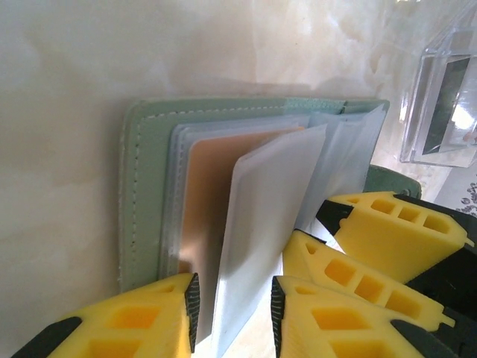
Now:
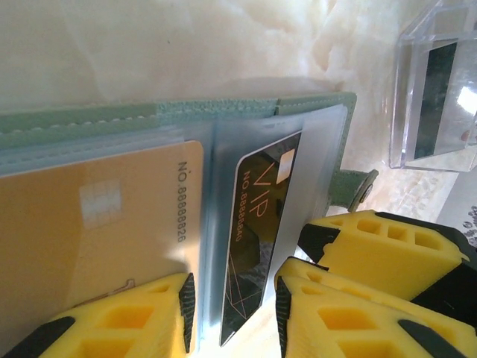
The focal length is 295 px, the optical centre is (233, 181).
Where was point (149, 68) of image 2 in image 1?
[282, 62]
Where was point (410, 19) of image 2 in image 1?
[433, 36]
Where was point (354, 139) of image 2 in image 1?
[381, 132]
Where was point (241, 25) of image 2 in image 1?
[334, 35]
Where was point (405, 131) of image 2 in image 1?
[417, 130]
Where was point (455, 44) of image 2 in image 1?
[468, 59]
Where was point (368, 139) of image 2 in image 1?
[390, 135]
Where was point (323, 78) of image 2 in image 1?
[372, 79]
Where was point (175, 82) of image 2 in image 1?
[292, 73]
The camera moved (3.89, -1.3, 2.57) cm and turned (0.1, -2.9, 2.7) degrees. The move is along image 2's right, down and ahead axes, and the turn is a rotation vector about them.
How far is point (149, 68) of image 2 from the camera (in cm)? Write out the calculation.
In image 1: (282, 62)
Lens distortion: small
With the camera's turn undone = (282, 62) rotated by (-0.1, 2.9, -2.7) degrees = (292, 59)
Disparity in x = 292 - 149 = 143 px
Pixels from centre = 292 - 233 = 59 px
Depth = (focal length × move right - pixels from centre × move ahead) / disparity = (295 × 3.89 - 59 × 2.57) / 143 = (1147.55 - 151.63) / 143 = 995.92 / 143 = 7.0 cm
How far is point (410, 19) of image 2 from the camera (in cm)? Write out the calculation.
In image 1: (433, 36)
Lens distortion: small
With the camera's turn undone = (433, 36) rotated by (-0.1, 2.9, -2.7) degrees = (448, 21)
Disparity in x = 448 - 410 = 38 px
Pixels from centre = 448 - 233 = 215 px
Depth = (focal length × move right - pixels from centre × move ahead) / disparity = (295 × 3.89 - 215 × 2.57) / 38 = (1147.55 - 552.55) / 38 = 595 / 38 = 15.7 cm
